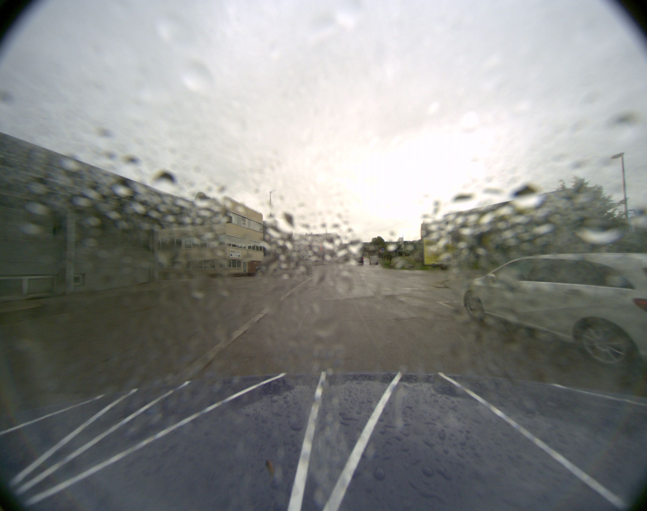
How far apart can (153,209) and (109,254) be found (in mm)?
4254

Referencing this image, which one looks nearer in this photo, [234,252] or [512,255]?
[512,255]

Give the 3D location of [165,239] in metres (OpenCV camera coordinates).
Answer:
(-21.74, -2.53, 30.94)

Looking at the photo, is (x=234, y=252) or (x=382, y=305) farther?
(x=234, y=252)

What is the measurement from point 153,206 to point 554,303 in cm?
1794

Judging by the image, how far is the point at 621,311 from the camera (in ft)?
9.52

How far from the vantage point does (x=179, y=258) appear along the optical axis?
30.2 m

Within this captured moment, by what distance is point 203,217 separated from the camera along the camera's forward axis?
1686 centimetres

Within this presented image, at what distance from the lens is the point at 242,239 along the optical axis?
32.9m

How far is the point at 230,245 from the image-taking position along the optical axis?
1346 inches

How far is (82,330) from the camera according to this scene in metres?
5.55

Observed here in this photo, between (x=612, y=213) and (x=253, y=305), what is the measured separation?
19.5 metres

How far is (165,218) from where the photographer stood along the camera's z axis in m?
15.8

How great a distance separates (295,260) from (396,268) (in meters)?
19.8

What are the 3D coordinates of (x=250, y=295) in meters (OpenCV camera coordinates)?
(-3.34, 1.67, 10.28)

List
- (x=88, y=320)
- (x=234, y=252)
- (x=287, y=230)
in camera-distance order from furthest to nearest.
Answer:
1. (x=287, y=230)
2. (x=234, y=252)
3. (x=88, y=320)

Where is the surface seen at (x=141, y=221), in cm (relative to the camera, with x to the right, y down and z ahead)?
(-1229, -244, 1528)

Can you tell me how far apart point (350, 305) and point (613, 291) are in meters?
6.41

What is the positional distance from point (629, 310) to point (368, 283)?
43.5 feet

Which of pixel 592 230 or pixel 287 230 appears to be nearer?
pixel 592 230

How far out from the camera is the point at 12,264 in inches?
384

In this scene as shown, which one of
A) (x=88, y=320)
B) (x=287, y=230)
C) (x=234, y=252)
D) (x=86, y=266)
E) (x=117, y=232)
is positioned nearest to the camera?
(x=88, y=320)

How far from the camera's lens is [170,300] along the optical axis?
9.10m
